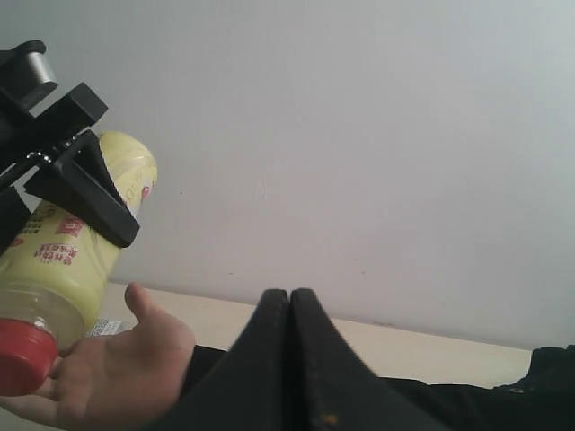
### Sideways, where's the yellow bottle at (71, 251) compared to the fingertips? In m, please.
Left: 0.114 meters.

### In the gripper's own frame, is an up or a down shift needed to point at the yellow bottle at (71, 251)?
Down.

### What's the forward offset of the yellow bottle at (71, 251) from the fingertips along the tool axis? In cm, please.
About 11.6 centimeters.

